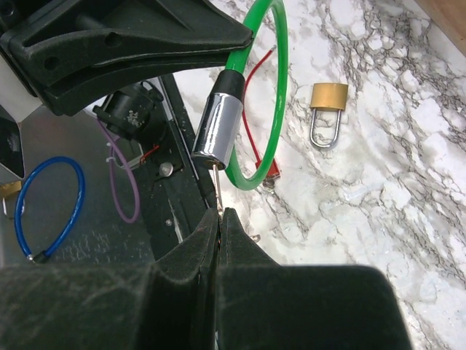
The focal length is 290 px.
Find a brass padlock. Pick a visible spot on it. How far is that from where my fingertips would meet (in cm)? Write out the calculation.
Where the fingertips would meet: at (223, 214), depth ≈ 14.9 cm
Brass padlock: at (329, 95), depth ≈ 47.4 cm
Ahead = object depth − fingertip depth = 47.4 − 14.9 = 32.5 cm
Right of the fingertips ≈ 16.3 cm
Down from the fingertips ≈ -15.5 cm
Total distance = √(ahead² + right² + down²) = √(32.5² + 16.3² + (-15.5)²) = 39.5 cm
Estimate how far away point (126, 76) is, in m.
0.17
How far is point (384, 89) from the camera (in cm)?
46.8
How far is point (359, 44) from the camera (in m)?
0.50
